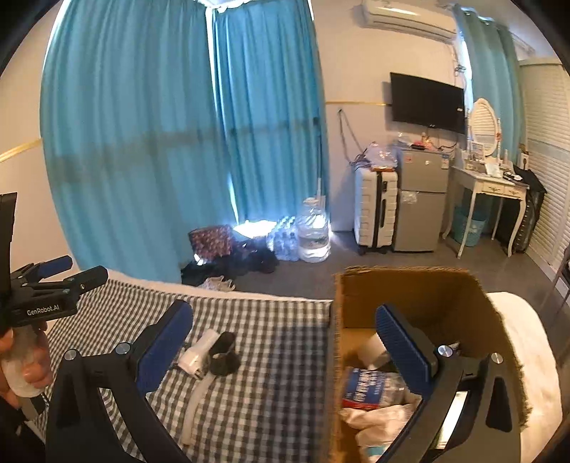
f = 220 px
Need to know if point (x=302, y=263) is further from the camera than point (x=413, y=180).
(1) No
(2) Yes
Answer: 2
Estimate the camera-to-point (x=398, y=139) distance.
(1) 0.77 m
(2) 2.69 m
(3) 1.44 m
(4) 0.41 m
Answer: 3
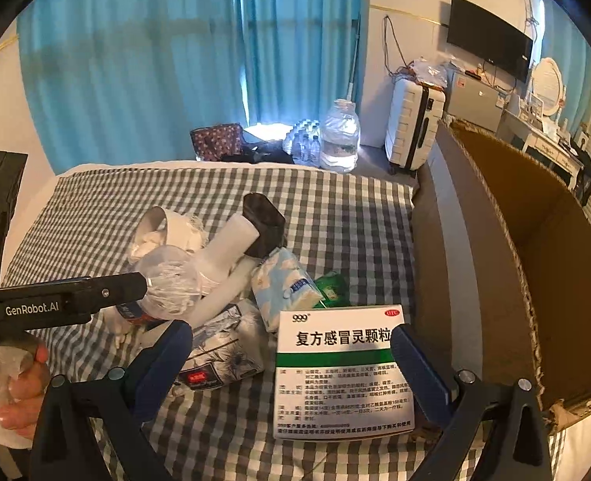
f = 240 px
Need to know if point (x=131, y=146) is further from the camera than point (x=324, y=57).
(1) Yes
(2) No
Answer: 2
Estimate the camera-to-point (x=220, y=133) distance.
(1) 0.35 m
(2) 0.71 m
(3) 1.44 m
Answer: 3
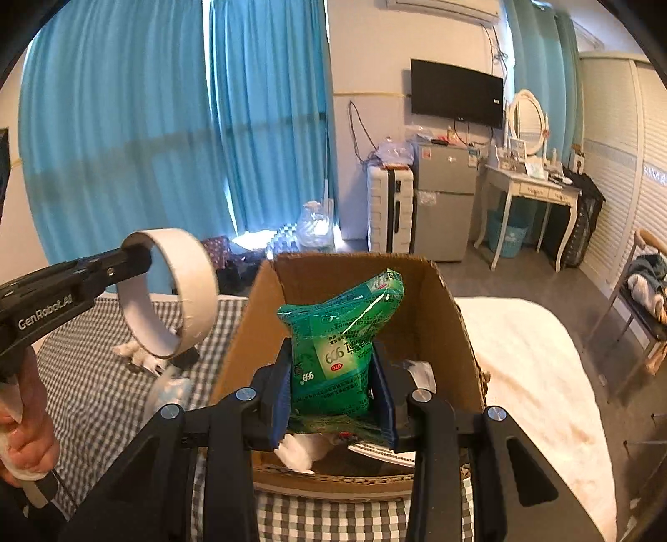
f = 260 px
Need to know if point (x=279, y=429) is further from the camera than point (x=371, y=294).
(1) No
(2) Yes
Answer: 1
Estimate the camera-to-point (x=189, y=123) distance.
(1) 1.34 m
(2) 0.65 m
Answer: 1
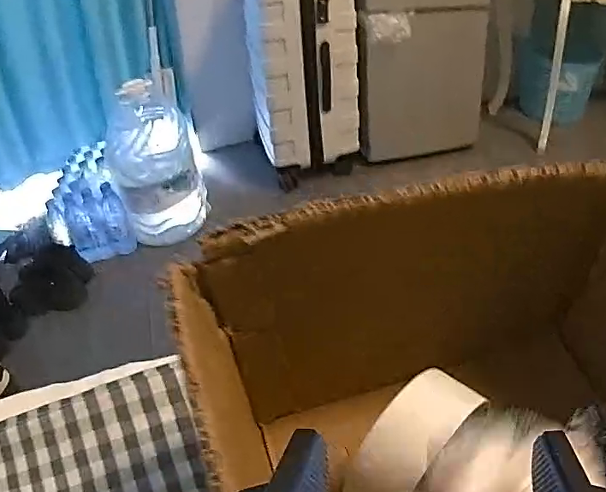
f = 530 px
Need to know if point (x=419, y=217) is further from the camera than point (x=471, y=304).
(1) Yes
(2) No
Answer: 2
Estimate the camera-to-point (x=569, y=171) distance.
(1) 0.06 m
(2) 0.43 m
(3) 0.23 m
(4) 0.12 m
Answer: 3
